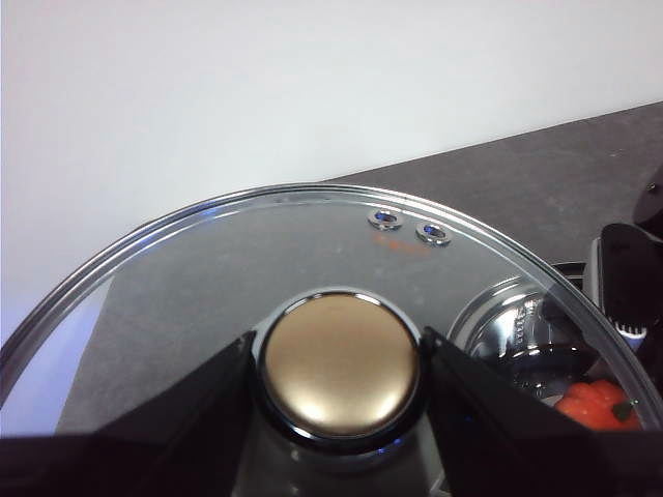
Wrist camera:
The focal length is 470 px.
| 3D distance between the spot at <19, 412> and the spot at <39, 468> | 13.6 centimetres |
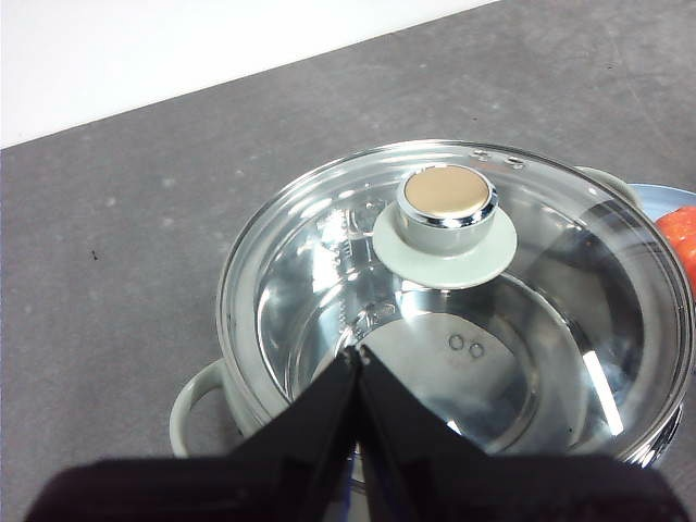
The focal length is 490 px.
| 3D distance between the bare metal pot @ <435, 371> and the spot at <86, 400> | 26.9 centimetres |
